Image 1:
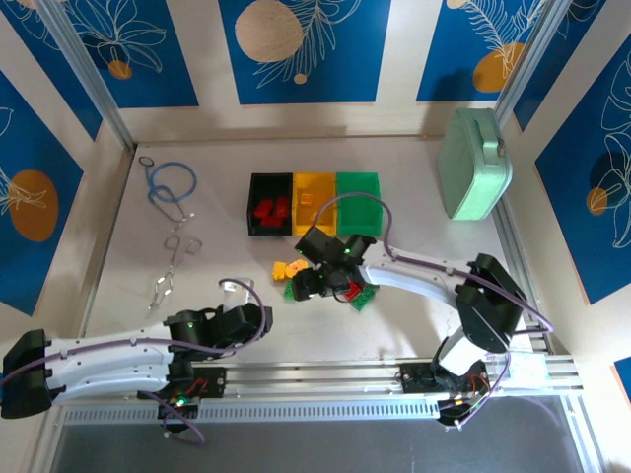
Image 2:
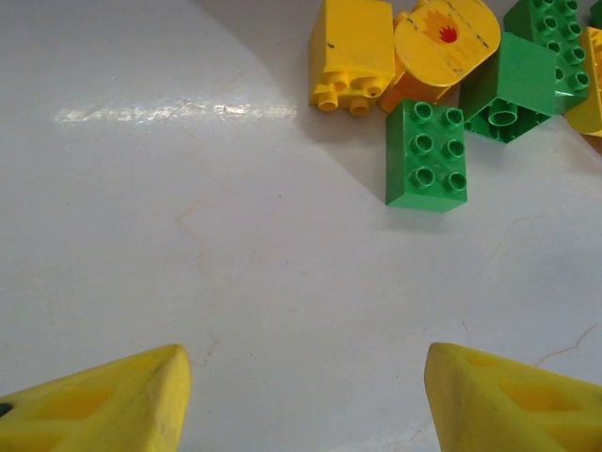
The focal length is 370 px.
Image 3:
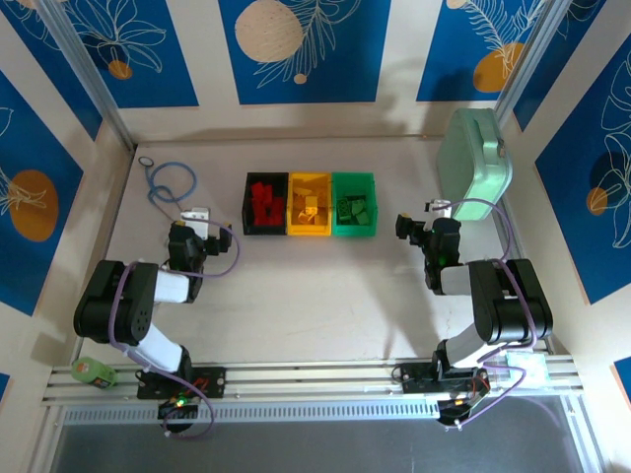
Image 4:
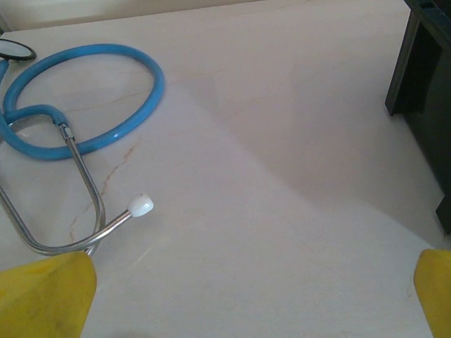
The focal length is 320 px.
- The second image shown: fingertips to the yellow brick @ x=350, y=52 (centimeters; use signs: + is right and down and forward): (+1.8, -7.0, +10.3)
